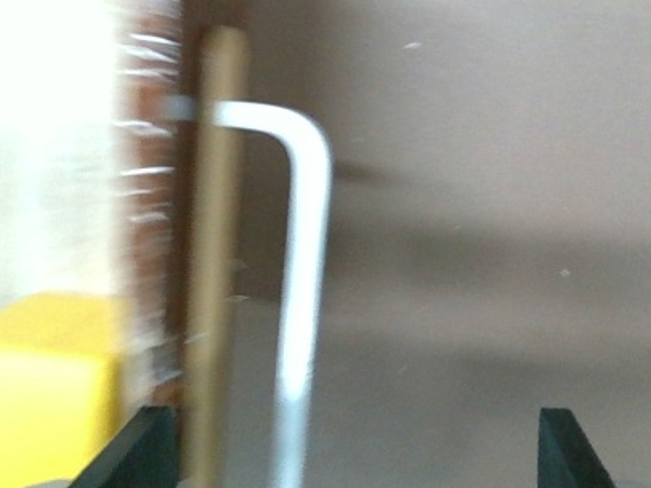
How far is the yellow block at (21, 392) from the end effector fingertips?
4 in
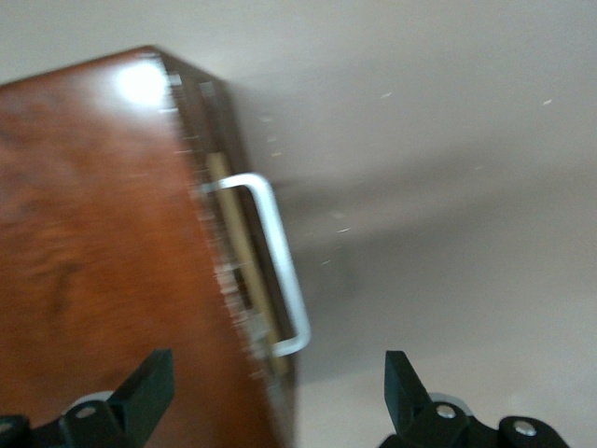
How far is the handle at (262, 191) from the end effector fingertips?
6 in
